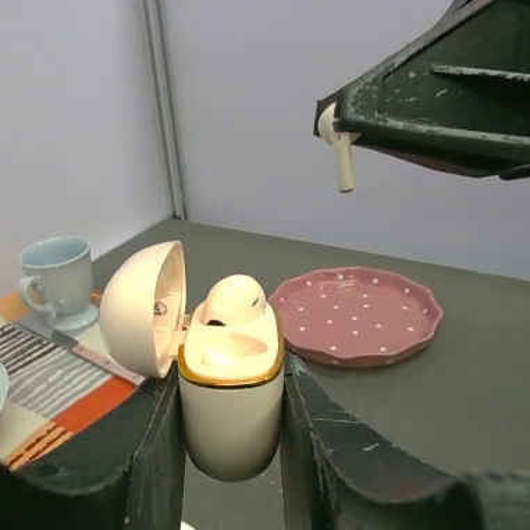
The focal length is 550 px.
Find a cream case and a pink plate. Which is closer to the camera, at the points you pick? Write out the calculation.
Cream case: at (227, 352), depth ≈ 11.5 cm
Pink plate: at (348, 317), depth ≈ 63.2 cm
Depths: 11.5 < 63.2
Answer: cream case
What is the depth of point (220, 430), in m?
0.11
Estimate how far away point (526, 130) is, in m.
0.19
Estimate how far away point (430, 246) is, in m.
0.80
